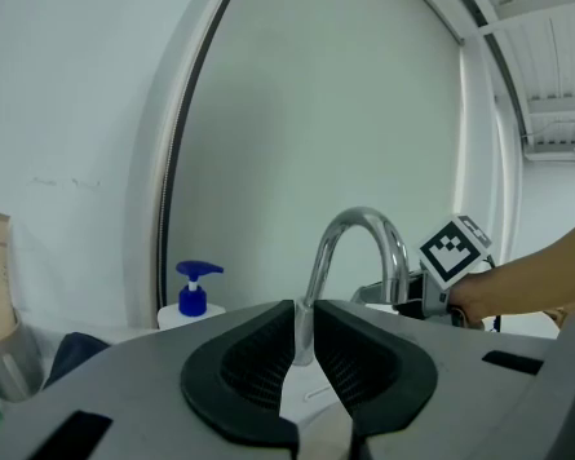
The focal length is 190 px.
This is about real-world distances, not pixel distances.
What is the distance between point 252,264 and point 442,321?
0.368 meters

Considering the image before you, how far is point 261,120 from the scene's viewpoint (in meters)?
0.393

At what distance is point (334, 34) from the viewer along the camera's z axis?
16.31 inches

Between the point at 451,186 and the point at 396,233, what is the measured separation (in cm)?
105.7

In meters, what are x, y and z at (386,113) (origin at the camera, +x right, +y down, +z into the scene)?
(0.341, -0.397, 0.549)

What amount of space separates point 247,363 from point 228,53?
525mm

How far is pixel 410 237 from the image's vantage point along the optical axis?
0.701 meters

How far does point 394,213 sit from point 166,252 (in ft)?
2.252

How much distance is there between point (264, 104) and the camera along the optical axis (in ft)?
1.269

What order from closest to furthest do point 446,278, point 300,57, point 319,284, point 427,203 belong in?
point 446,278
point 319,284
point 300,57
point 427,203

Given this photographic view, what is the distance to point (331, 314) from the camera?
3.68 inches

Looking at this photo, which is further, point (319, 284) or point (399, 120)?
point (399, 120)

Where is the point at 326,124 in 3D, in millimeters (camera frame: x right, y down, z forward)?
(100, -276, 461)

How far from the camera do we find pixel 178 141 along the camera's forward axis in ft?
1.101

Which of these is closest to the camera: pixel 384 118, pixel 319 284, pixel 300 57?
pixel 319 284

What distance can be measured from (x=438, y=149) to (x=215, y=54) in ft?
3.209

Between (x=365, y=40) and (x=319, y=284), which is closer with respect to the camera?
(x=319, y=284)

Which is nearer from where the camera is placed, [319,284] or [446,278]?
[446,278]

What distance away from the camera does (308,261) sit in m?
0.507

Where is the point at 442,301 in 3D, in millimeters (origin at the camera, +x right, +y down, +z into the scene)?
(179, 90, 188)

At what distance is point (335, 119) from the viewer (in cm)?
46.9

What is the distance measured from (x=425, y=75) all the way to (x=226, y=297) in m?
1.207

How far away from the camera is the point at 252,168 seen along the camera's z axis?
40.7cm
